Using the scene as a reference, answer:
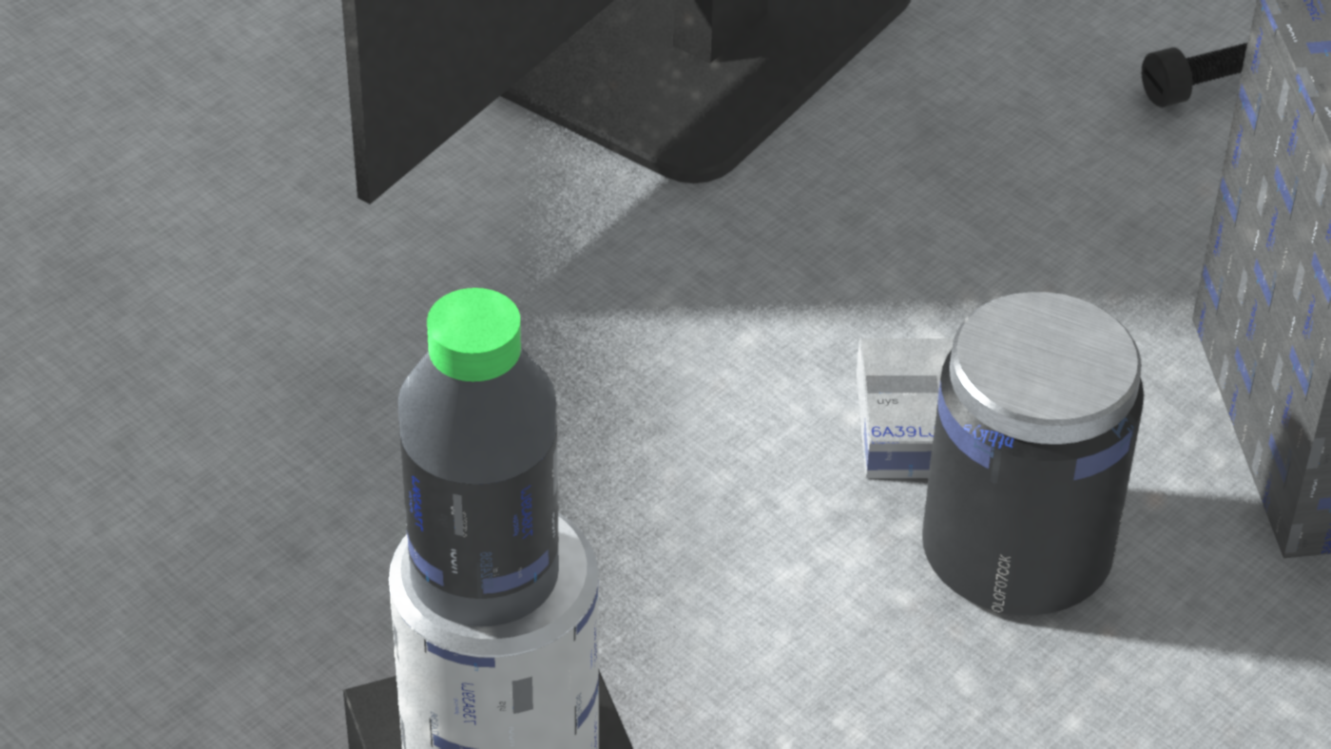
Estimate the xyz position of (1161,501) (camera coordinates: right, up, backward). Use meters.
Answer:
(0.234, -0.060, -1.376)

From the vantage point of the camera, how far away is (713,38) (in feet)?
5.159

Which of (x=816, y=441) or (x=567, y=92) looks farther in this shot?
(x=567, y=92)

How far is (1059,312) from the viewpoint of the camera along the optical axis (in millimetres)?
1281

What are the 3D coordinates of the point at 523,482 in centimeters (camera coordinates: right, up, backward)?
(-4.7, -3.6, -96.7)

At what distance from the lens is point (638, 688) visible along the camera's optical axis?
4.241ft

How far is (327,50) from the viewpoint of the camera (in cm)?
160.1

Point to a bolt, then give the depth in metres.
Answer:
[1183, 73], 1.559 metres

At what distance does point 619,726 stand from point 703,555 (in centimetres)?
23.6

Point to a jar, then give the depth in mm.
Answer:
(1032, 452), 1246 mm

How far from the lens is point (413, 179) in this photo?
152.8cm

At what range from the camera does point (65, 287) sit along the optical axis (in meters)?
1.467

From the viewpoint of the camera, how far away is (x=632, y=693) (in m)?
1.291

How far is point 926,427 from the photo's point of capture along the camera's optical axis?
1.372 m

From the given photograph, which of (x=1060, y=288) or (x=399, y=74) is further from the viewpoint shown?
(x=1060, y=288)

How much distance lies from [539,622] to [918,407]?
1.339 ft

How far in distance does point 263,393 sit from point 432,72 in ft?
0.577

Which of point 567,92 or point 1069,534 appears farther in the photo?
point 567,92

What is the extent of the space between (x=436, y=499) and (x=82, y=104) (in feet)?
2.190
